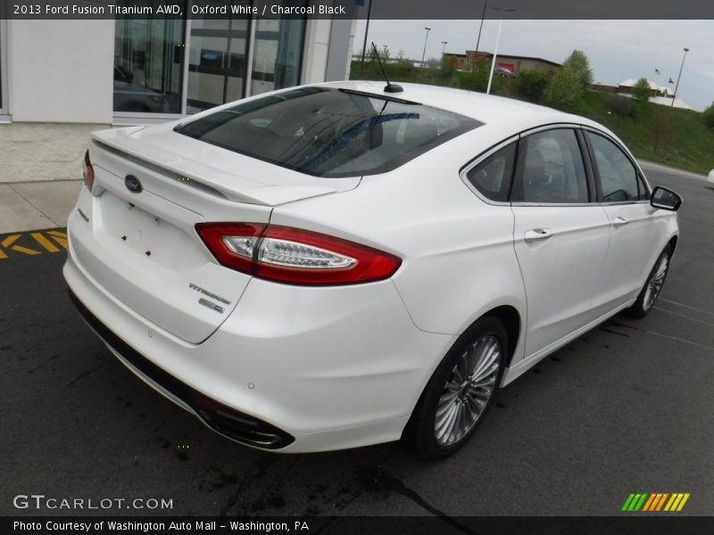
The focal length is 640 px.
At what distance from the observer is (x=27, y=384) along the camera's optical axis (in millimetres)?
3088

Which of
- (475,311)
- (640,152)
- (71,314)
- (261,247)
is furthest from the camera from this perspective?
(640,152)

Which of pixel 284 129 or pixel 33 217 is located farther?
pixel 33 217

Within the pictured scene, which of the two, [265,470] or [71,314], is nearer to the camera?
[265,470]

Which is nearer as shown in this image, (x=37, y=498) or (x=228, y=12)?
(x=37, y=498)

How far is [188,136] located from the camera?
9.61 ft

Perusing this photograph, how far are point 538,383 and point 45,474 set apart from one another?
266 cm

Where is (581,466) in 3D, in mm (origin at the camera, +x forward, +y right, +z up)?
(3010, 1052, -935)

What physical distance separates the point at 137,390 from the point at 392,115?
179 centimetres

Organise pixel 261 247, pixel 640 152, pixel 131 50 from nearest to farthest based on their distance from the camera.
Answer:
1. pixel 261 247
2. pixel 131 50
3. pixel 640 152

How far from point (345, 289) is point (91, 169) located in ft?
4.72

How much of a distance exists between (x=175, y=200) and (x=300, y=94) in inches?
57.7

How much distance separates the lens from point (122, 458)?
104 inches

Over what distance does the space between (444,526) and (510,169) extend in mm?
1565

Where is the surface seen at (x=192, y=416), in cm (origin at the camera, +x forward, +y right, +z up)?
(296, -76, -69)

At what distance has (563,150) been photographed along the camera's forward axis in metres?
3.45

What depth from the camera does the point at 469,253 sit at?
2506 mm

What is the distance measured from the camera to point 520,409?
3488 millimetres

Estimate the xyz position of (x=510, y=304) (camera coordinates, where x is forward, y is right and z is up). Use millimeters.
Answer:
(2773, 661, -160)

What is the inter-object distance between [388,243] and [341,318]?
0.30 metres

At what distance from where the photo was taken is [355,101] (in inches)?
126

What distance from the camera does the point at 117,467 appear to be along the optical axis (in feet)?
8.45

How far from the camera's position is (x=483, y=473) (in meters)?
2.85
